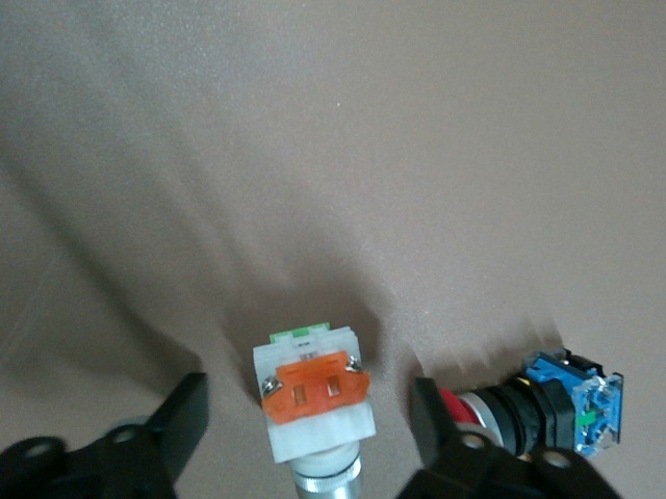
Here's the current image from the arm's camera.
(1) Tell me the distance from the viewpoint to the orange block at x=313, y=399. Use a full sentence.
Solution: The orange block at x=313, y=399 appears at a camera distance of 132 millimetres.
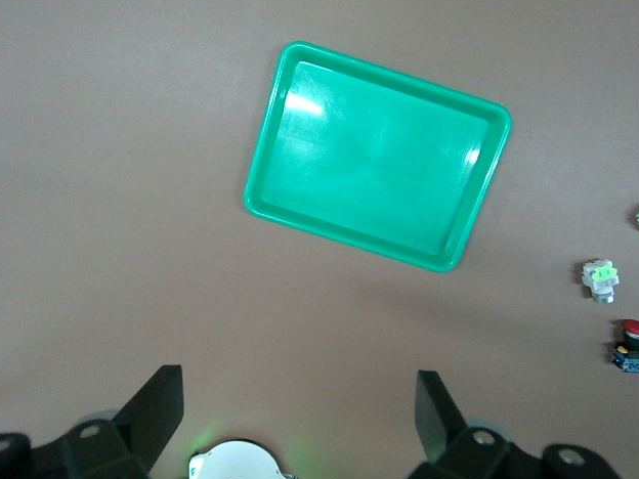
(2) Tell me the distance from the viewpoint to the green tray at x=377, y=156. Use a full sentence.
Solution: The green tray at x=377, y=156 appears at a camera distance of 590 millimetres.
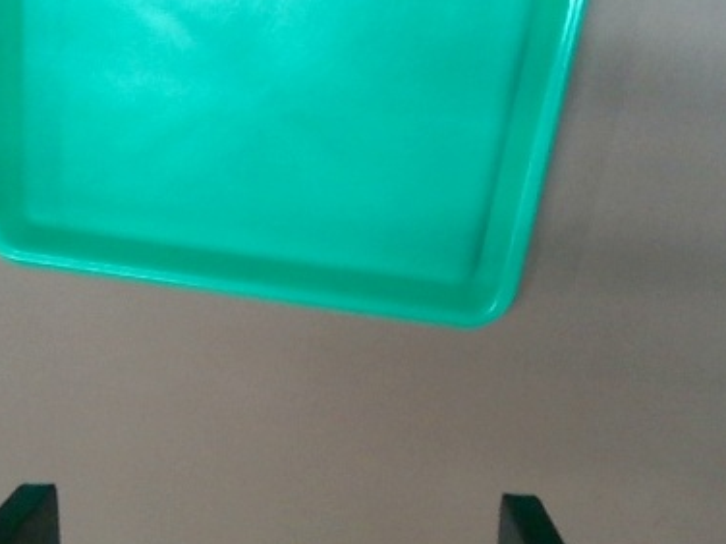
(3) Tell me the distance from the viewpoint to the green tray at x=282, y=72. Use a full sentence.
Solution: The green tray at x=282, y=72 appears at a camera distance of 440 millimetres.
